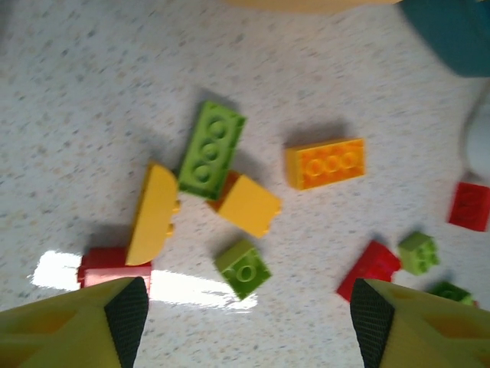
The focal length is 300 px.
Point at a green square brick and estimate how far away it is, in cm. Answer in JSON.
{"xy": [240, 264], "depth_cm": 22.2}
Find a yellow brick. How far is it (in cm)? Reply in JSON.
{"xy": [249, 206], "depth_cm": 20.2}
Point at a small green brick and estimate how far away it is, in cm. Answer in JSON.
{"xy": [417, 249], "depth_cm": 29.7}
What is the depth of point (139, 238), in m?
0.178
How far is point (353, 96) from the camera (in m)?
0.255
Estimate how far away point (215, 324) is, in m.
0.246
